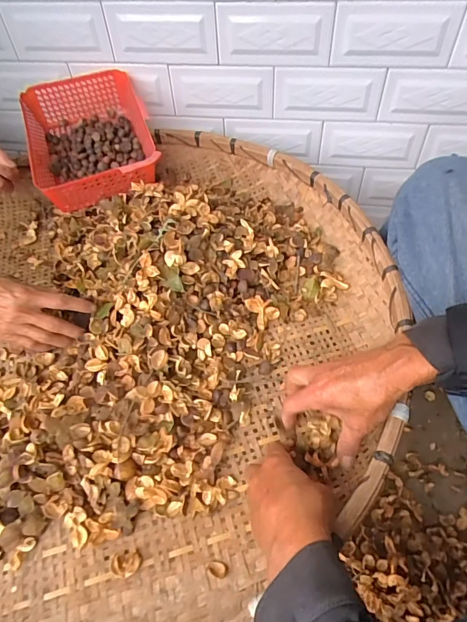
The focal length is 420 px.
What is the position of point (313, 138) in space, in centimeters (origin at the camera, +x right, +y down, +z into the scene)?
(16.5, -35.6, 85.8)

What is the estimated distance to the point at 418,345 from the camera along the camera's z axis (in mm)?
390

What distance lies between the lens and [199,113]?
86.6 centimetres

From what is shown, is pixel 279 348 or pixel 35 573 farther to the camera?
pixel 279 348

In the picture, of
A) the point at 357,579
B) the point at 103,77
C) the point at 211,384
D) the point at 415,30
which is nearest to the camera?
the point at 211,384

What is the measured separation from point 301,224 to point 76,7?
586 mm

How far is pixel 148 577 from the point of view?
439mm

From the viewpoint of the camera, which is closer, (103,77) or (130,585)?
(130,585)

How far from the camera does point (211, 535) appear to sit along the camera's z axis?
1.494ft

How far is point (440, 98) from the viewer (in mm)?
758

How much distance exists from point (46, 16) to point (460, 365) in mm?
924

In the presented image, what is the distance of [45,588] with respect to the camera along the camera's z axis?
0.438 m

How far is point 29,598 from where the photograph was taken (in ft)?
1.423

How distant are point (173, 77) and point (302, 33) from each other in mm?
261

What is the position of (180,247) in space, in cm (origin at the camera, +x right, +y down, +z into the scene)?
(-7.2, -8.6, 56.1)

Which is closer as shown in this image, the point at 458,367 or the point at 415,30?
the point at 458,367

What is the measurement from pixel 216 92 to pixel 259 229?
1.139ft

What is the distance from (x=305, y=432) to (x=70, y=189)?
1.735 ft

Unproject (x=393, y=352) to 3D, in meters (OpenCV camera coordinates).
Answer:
(0.156, 0.041, 0.405)

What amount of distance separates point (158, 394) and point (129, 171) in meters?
0.378

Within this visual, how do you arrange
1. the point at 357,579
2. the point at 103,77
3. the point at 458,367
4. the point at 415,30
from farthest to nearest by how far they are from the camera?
the point at 103,77, the point at 415,30, the point at 357,579, the point at 458,367

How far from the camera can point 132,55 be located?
0.805 metres

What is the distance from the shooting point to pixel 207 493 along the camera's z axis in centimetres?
46.4
